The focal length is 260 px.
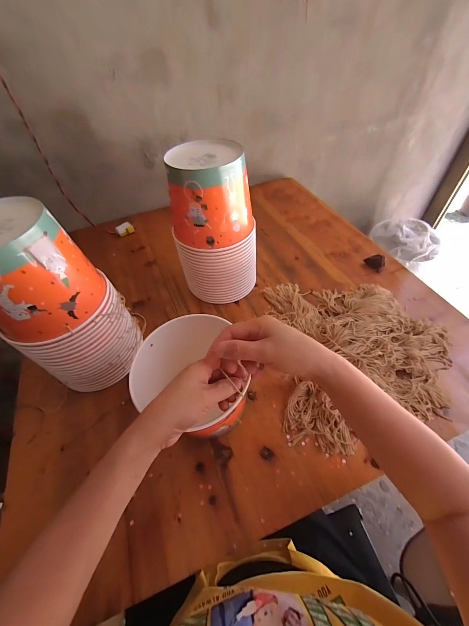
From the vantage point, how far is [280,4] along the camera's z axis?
616mm

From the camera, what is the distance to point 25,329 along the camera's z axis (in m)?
0.340

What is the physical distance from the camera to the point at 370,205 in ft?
4.000

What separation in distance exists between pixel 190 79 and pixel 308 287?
0.598m

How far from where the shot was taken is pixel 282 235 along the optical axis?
0.725 meters

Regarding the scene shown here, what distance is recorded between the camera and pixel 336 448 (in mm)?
393

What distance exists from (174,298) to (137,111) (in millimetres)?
491

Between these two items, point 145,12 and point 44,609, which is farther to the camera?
point 145,12

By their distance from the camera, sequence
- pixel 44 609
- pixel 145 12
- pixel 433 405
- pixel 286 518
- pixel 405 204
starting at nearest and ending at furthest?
pixel 44 609 < pixel 286 518 < pixel 433 405 < pixel 145 12 < pixel 405 204

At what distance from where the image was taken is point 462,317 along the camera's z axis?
51.1 centimetres

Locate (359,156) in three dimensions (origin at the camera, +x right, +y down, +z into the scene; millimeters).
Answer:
(471, -590, 990)

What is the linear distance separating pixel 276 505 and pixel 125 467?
23.0 centimetres

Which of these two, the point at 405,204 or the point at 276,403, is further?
the point at 405,204

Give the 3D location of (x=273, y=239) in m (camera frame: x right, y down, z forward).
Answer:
(0.106, -0.200, 0.716)

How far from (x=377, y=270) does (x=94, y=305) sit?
590mm

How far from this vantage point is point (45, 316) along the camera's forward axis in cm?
33.6

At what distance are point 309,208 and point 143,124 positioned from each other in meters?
0.512

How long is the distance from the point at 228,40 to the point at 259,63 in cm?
9.7

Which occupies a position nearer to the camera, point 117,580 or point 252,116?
point 117,580

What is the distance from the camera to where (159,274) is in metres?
0.658

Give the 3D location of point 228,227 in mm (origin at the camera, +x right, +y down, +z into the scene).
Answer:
(-11, -149, 459)

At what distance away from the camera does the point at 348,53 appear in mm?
781

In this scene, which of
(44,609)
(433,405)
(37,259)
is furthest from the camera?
(433,405)
